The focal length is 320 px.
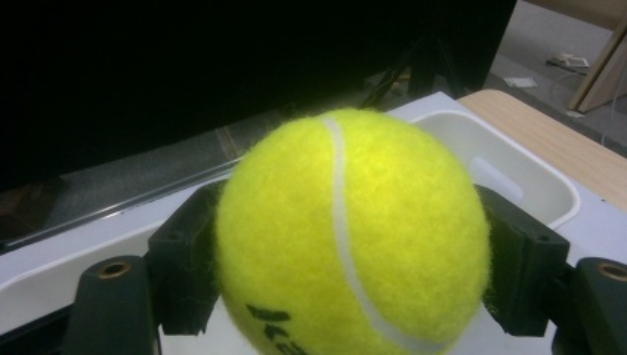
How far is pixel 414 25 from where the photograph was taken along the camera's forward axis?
1.215 metres

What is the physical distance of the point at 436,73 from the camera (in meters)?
1.366

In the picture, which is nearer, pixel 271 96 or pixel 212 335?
pixel 212 335

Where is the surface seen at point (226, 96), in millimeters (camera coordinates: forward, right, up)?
(1131, -303, 283)

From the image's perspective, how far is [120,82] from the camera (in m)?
0.942

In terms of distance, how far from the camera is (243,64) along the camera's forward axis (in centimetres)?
106.2

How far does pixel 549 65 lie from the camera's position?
170.2 centimetres

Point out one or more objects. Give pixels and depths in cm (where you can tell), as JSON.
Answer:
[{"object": "yellow tennis ball", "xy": [348, 222]}, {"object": "long white tray", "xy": [533, 173], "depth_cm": 18.0}]

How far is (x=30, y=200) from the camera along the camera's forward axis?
1059mm

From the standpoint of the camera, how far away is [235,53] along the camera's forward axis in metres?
1.024

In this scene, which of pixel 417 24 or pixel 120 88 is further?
pixel 417 24

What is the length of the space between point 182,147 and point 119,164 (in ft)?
0.826

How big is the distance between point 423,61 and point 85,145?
4.237 ft

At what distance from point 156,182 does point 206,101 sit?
375 mm

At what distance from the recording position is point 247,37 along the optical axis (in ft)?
3.259

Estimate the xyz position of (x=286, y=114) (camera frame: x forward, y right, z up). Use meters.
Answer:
(1.445, -0.120, 0.281)

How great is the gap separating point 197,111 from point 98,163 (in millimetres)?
384

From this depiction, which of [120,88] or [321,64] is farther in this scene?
[321,64]
